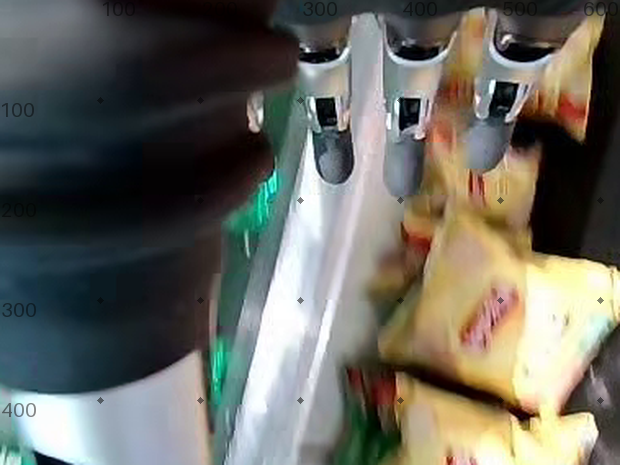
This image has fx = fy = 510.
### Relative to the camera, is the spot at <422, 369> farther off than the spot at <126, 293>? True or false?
true

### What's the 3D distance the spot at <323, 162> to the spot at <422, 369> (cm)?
About 37.3 centimeters apart.

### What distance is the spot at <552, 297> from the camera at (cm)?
I'd estimate 48.5 centimeters.

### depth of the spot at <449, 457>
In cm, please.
46.4 centimeters from the camera.

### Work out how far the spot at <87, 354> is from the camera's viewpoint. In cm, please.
The depth is 6.0 centimeters.

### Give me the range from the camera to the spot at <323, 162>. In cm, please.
The spot at <323, 162> sits about 19.2 centimeters away.

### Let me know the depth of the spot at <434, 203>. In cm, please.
The spot at <434, 203> sits about 54.6 centimeters away.

